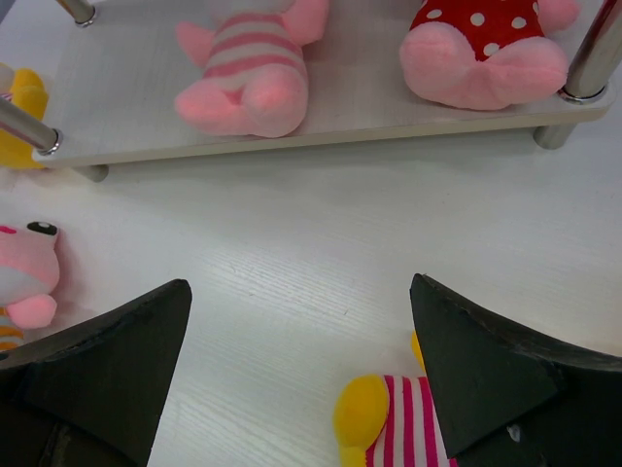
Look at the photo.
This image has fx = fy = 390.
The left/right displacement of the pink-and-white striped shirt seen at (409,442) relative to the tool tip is 0.061m right.
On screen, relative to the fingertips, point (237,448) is lower.
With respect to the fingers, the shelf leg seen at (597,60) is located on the right.
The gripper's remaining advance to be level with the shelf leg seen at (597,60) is 0.145m.
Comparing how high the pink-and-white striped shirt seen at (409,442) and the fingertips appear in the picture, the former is lower.
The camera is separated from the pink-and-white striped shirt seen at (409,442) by 0.219m.
